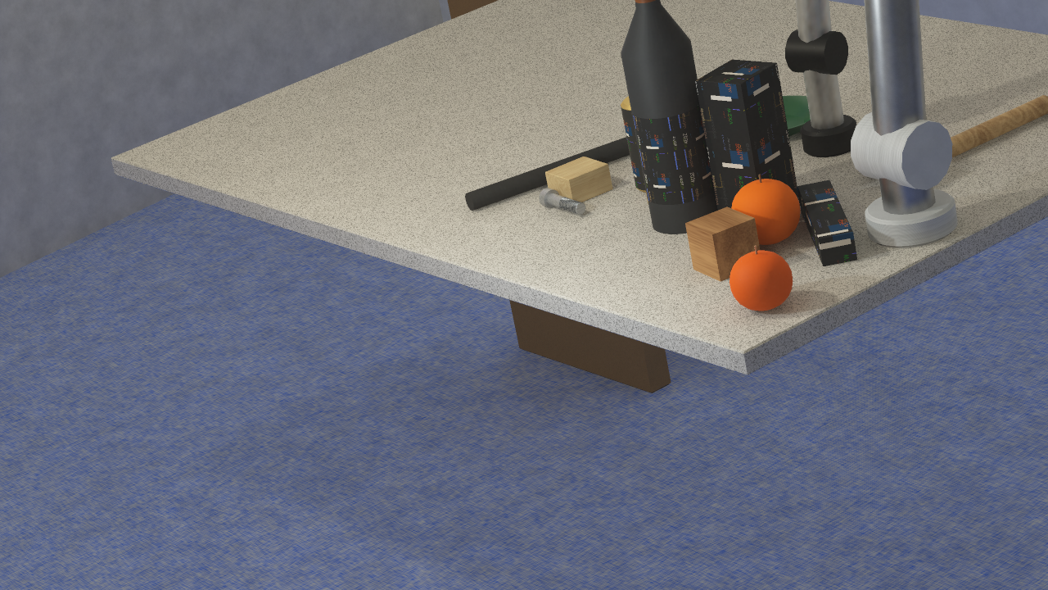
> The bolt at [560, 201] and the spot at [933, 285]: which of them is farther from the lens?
the spot at [933, 285]
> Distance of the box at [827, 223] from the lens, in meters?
3.31 m
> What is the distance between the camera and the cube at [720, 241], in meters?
3.29 m
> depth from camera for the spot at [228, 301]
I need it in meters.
6.13 m
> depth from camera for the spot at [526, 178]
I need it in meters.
3.70 m
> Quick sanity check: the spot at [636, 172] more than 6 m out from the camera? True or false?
false
